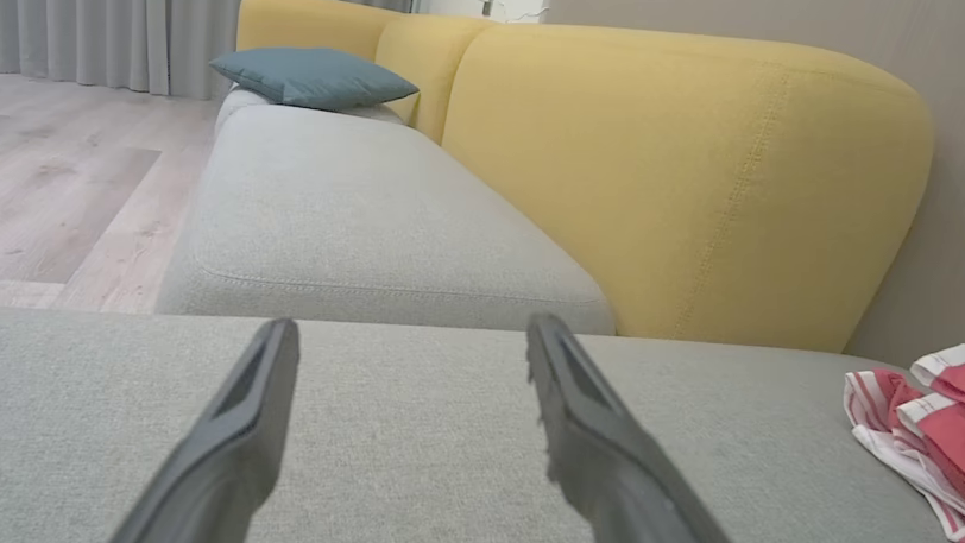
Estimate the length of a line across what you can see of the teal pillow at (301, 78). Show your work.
True size ~ 57.8 cm
Edges: (222, 75), (408, 82)
Apparent size = sqrt((408 - 222)**2 + (82 - 75)**2) = 186 px
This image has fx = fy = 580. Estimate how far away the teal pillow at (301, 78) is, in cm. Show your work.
Distance = focal length * true size / apparent size = 580 * 57.8 / 186 = 180.2 cm
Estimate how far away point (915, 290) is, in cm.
73.4
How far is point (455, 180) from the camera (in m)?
1.083
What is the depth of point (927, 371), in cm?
39.0
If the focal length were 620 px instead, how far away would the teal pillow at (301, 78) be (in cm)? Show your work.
Distance = focal length * true size / apparent size = 620 * 57.8 / 186 = 192.7 cm
